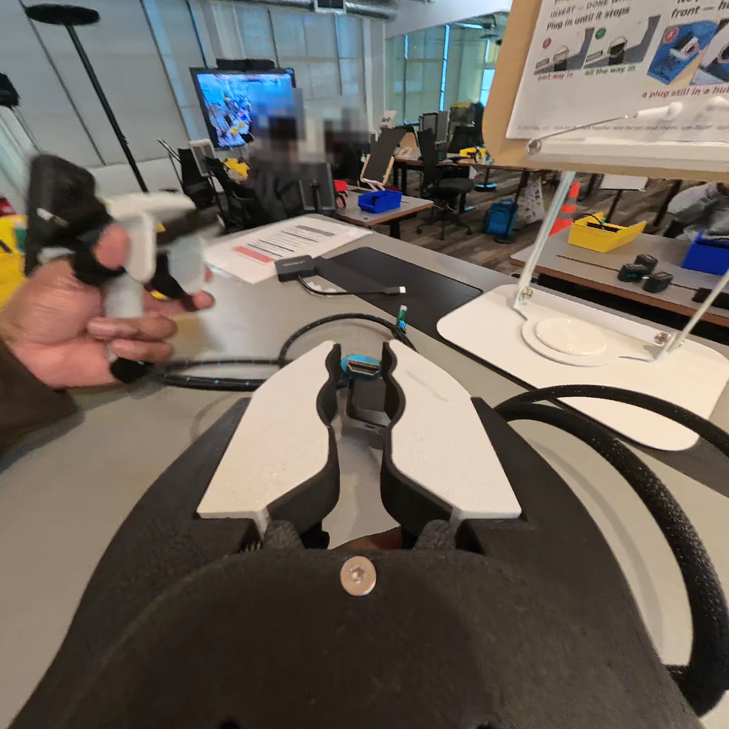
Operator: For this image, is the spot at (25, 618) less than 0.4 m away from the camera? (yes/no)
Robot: yes
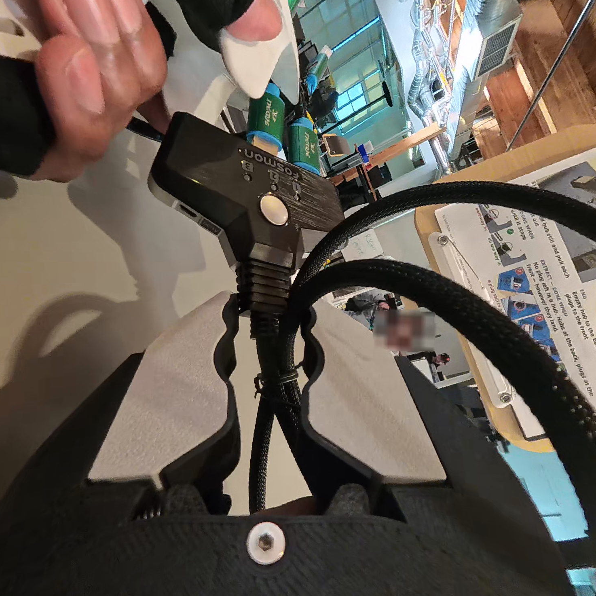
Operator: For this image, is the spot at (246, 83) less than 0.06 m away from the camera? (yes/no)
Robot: no
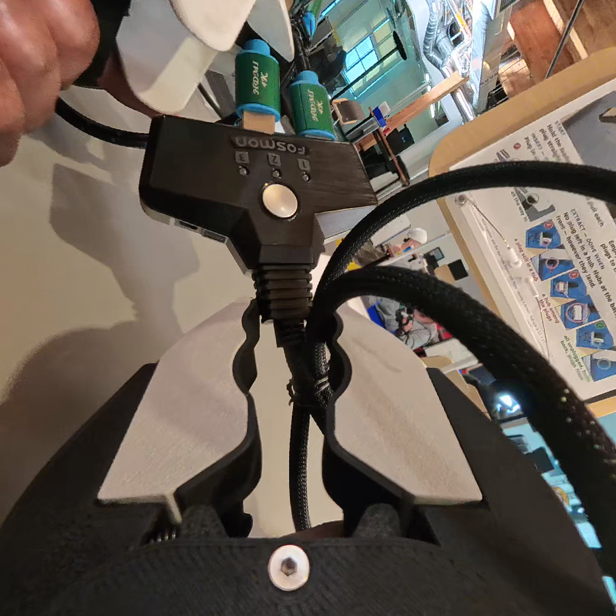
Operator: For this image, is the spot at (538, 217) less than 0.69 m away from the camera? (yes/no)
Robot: yes
